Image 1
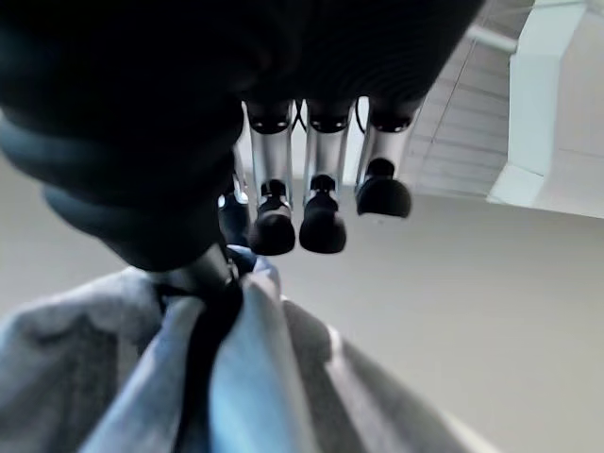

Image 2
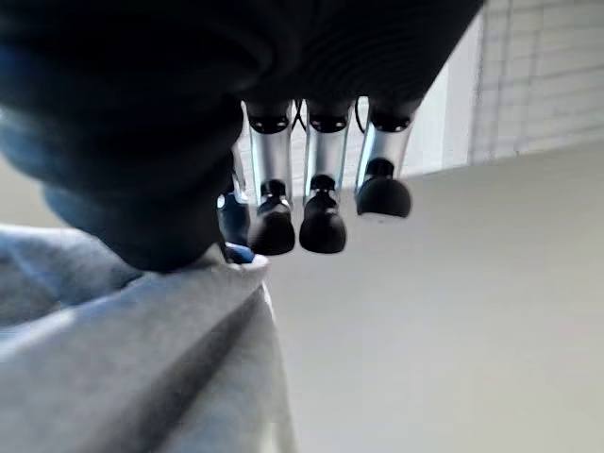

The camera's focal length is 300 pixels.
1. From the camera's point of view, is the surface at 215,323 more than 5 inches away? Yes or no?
No.
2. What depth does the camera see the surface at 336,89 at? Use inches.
3.3 inches.
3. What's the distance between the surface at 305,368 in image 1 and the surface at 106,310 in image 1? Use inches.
2.3 inches.
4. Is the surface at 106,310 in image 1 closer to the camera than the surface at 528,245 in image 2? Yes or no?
Yes.
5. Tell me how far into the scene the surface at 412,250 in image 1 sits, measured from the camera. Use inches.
28.4 inches.
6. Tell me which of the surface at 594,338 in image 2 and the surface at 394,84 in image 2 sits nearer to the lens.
The surface at 394,84 in image 2.
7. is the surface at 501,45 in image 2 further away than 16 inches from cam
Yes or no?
Yes.
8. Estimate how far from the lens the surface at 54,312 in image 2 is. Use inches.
3.9 inches.
